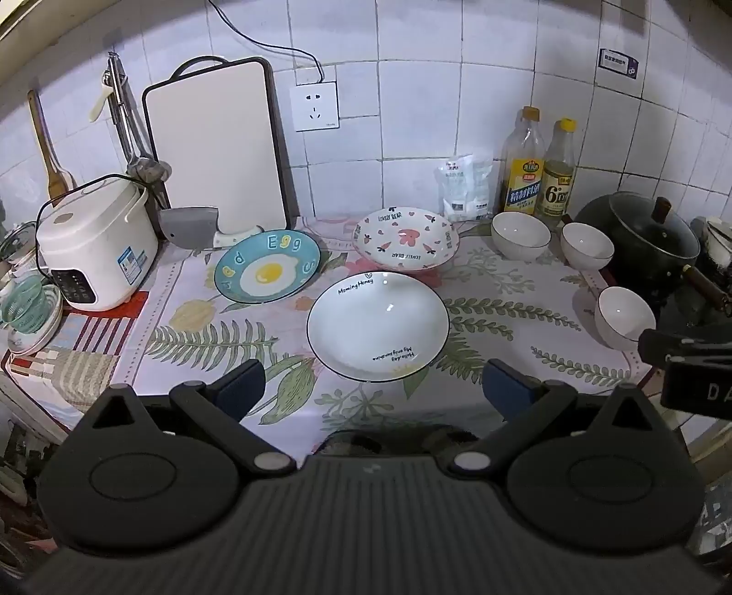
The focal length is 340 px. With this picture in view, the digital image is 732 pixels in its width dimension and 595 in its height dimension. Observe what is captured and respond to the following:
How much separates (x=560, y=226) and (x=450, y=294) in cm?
36.8

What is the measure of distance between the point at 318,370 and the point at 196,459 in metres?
0.423

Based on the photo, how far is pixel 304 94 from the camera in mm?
554

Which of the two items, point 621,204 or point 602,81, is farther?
point 621,204

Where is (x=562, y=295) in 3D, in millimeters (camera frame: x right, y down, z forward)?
(347, 25, 545)

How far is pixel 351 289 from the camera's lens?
55.1 centimetres

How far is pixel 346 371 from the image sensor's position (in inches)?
17.55

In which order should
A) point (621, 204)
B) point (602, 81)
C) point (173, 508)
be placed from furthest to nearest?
1. point (621, 204)
2. point (602, 81)
3. point (173, 508)

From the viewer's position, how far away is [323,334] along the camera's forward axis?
0.496 metres

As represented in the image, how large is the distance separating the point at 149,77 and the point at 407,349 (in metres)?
0.710

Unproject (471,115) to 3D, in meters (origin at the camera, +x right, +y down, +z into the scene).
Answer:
(0.200, -0.326, 0.591)

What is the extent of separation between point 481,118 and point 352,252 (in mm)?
372

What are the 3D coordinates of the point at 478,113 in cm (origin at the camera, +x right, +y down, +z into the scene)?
(21.3, -33.0, 58.7)

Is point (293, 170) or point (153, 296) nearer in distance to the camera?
point (153, 296)

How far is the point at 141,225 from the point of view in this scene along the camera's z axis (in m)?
0.592

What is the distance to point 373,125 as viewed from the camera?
611 millimetres

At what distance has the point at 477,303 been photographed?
21.39 inches

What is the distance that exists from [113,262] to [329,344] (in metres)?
0.444

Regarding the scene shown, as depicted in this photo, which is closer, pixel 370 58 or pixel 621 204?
pixel 370 58

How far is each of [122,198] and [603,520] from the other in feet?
2.420

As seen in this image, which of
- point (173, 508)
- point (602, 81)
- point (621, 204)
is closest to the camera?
point (173, 508)

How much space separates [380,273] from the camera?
0.560m

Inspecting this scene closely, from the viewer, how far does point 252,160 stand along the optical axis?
0.607 meters
